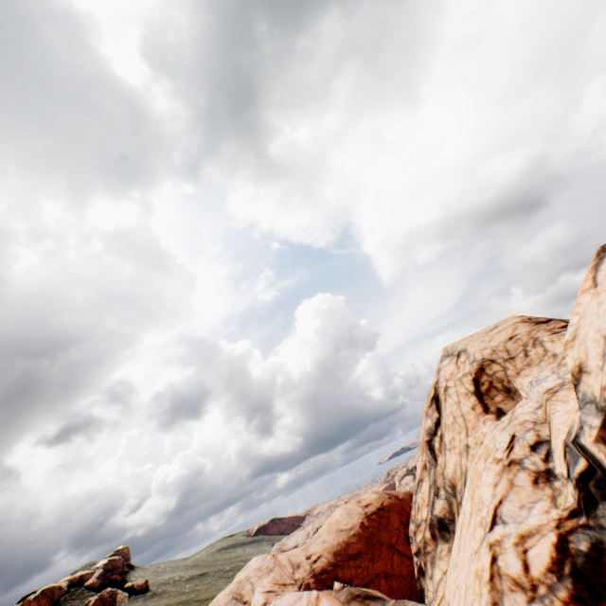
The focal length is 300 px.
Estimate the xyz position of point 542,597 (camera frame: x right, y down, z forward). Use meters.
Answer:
(5.26, 6.49, 6.66)

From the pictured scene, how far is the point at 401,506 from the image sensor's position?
72.9 feet

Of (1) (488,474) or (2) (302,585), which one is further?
(2) (302,585)

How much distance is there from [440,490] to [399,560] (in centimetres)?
890

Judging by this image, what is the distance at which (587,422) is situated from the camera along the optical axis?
661 cm

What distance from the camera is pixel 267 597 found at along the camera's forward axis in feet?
58.7

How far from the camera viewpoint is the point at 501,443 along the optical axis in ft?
34.6

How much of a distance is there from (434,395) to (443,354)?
2584mm

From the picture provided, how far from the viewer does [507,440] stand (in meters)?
10.4

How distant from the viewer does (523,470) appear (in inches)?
357

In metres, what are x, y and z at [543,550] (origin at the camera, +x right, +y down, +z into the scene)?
(5.60, 5.77, 7.07)

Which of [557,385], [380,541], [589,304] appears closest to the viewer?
[589,304]

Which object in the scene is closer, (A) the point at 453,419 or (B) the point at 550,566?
(B) the point at 550,566

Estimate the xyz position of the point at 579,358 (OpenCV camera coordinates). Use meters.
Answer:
(6.17, 1.23, 6.75)

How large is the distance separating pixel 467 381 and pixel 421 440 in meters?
6.92

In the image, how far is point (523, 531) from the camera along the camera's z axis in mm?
7773

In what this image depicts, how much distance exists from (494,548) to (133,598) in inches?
3936

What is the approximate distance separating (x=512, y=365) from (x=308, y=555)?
19.3 meters

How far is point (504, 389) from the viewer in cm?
1282

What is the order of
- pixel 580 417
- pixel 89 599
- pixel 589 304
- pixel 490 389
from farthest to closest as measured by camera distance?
pixel 89 599, pixel 490 389, pixel 580 417, pixel 589 304

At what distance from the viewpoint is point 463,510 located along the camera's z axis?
12.4m

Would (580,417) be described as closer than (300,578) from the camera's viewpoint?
Yes

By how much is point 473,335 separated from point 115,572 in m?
110
